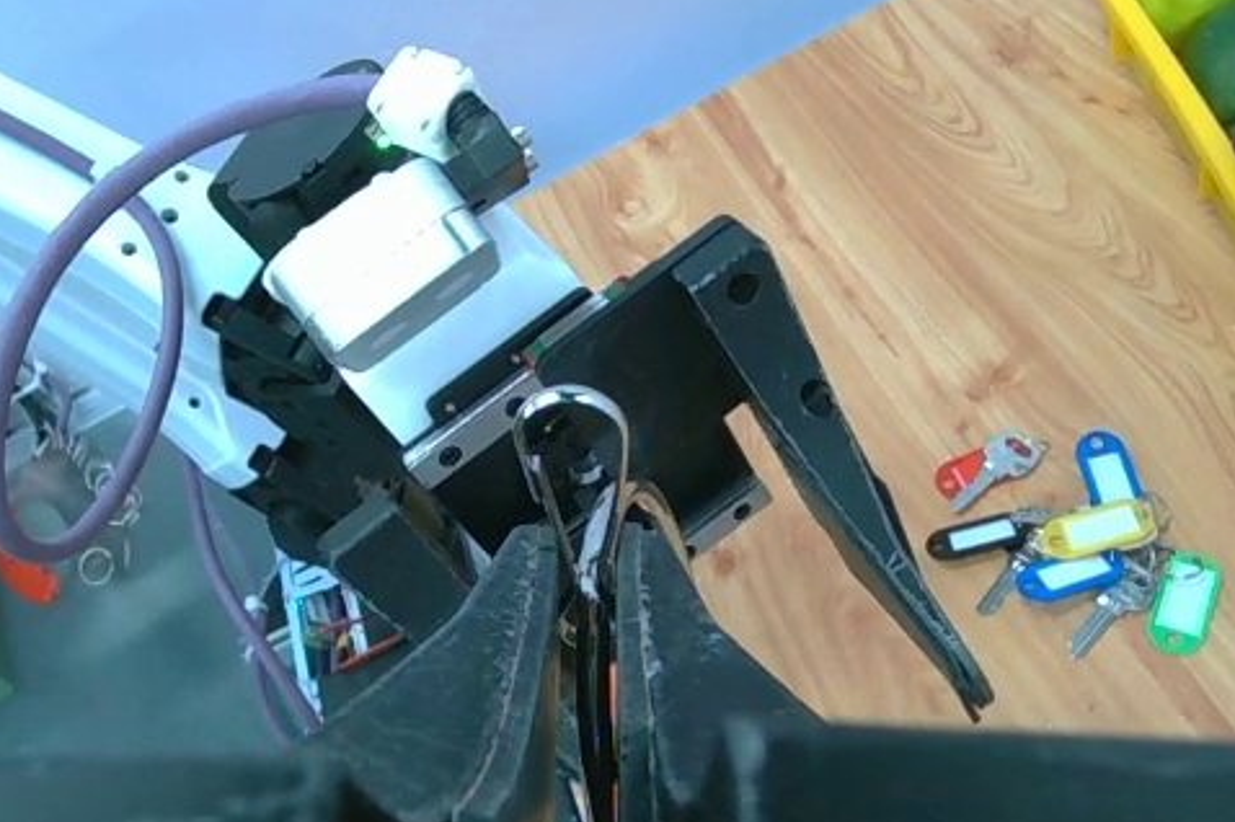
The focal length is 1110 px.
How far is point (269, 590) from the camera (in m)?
0.673
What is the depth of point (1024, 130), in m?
0.664
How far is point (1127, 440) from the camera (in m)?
0.533
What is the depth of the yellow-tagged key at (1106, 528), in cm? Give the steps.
Real span ≈ 4.8 cm
Edges: (1043, 541), (1152, 519)
Apparent span = sqrt((1152 - 1043)^2 + (541 - 519)^2) = 111 px
Depth = focal length * real span / apparent span = 1110 * 4.8 / 111 = 48.0 cm
